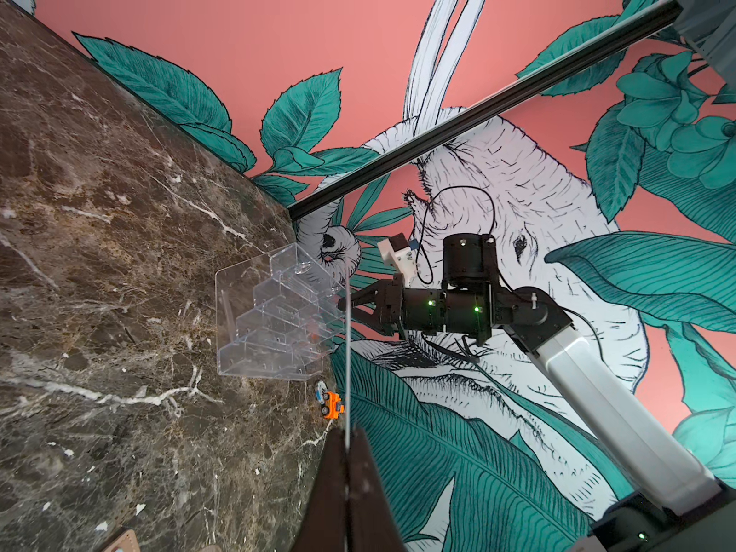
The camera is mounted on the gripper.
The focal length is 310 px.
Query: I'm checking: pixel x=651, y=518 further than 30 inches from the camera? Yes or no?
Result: No
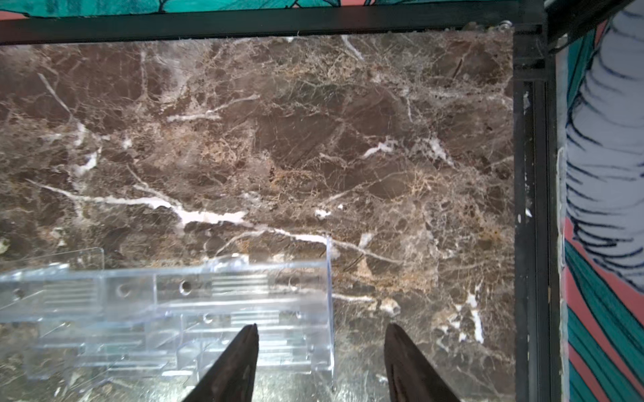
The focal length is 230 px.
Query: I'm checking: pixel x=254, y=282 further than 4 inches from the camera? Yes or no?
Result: Yes
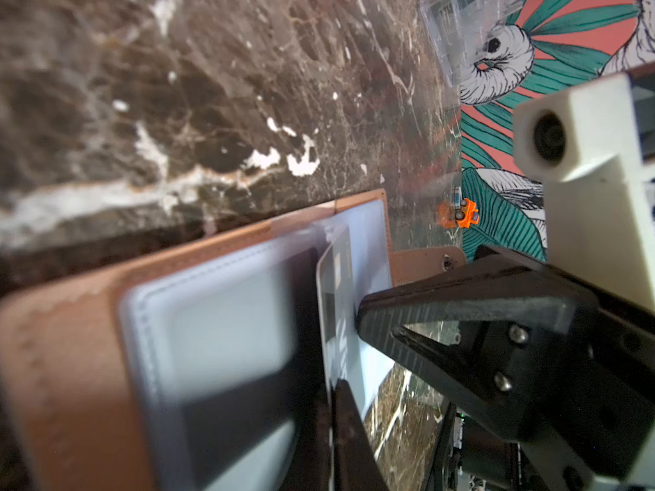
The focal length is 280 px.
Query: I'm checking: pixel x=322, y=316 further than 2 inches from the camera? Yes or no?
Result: Yes
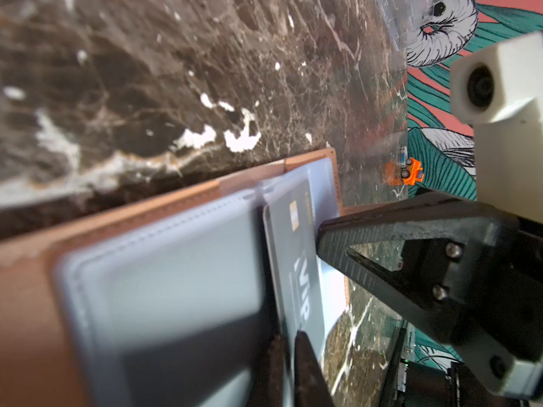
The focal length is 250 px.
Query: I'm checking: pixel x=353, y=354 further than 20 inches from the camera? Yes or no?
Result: No
